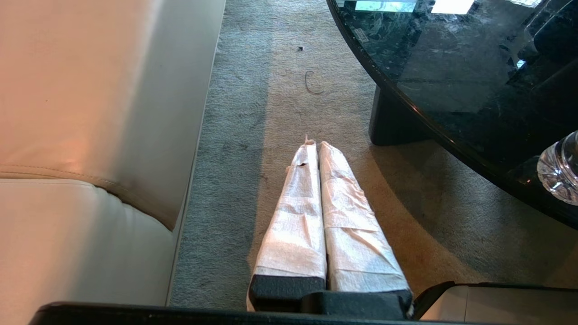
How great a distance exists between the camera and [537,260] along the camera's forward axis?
26.15 inches

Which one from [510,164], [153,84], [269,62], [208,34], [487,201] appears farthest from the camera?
[269,62]

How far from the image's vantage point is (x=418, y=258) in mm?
667

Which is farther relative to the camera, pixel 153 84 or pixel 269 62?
pixel 269 62

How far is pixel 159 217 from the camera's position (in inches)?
17.76

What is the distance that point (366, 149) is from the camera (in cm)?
78.9

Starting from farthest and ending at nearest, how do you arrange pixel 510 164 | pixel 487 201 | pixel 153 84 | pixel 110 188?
pixel 487 201 > pixel 153 84 > pixel 110 188 > pixel 510 164

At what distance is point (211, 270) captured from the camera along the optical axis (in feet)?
2.168

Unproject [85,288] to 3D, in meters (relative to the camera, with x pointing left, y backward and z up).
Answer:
(0.199, -0.285, -0.118)

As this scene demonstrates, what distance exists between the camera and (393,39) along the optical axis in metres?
0.366

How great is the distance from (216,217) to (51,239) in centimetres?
44.1

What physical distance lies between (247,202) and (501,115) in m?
0.551

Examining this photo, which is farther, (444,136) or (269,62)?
(269,62)

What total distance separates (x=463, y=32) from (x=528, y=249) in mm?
581

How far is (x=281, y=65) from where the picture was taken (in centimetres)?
92.3

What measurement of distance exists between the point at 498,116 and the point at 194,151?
1.589 ft

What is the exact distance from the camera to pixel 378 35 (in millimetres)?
370

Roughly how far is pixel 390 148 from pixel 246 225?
0.433 meters

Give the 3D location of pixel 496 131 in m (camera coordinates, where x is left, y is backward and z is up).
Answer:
(-0.220, -0.306, 0.039)

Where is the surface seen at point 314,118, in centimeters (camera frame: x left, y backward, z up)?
(-7.5, -83.4, 14.1)

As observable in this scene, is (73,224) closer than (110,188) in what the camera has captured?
Yes

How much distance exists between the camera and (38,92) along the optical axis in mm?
340
